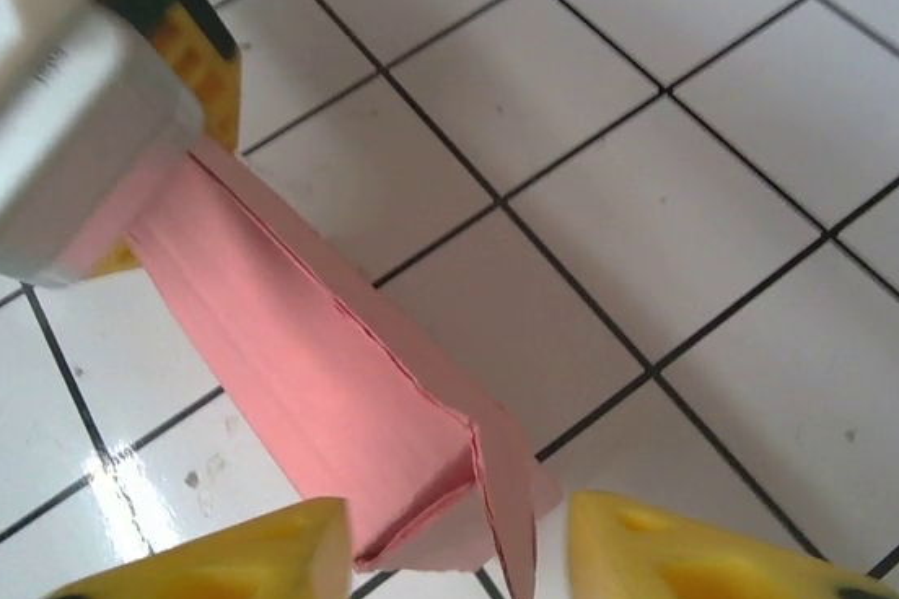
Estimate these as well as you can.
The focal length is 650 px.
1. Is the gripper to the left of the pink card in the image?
no
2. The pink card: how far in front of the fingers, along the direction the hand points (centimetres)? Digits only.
4.7
